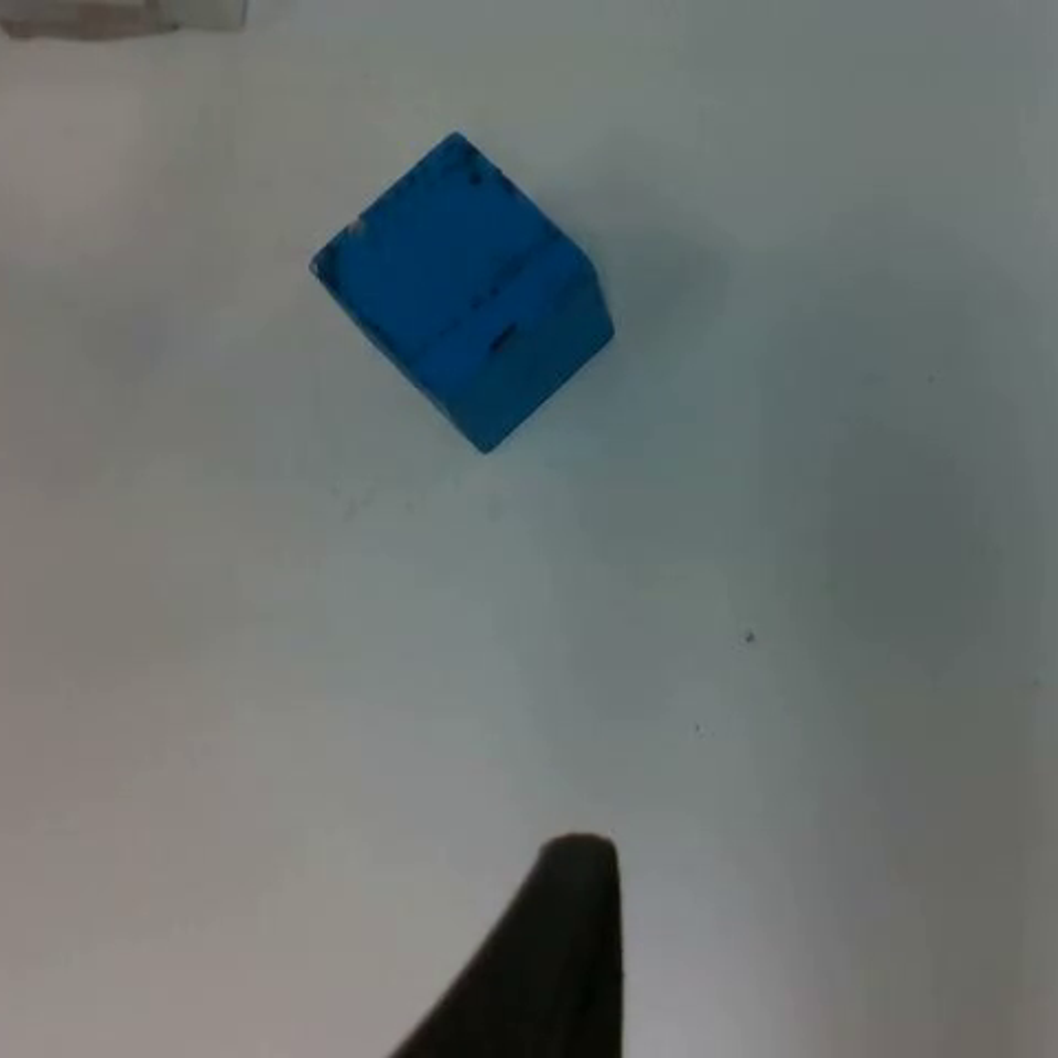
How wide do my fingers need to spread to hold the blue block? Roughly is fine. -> I'd put it at 0.06 m.
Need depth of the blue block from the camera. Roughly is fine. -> Around 0.32 m.
